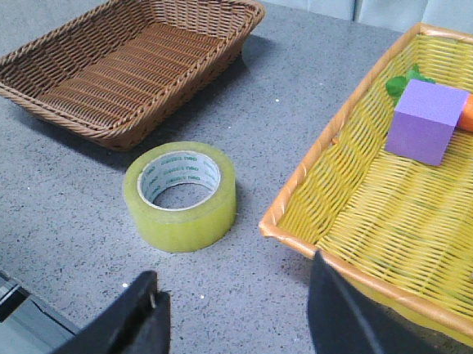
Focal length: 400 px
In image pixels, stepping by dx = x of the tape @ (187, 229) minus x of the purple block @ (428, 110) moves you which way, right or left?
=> left
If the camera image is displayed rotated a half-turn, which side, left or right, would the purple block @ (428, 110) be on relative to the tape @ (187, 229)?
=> left
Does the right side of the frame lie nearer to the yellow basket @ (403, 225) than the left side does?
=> yes
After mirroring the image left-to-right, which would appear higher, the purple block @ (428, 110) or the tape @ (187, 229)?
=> the purple block
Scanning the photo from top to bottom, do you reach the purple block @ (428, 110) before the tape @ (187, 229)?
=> yes
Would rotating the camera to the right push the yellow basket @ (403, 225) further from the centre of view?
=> no
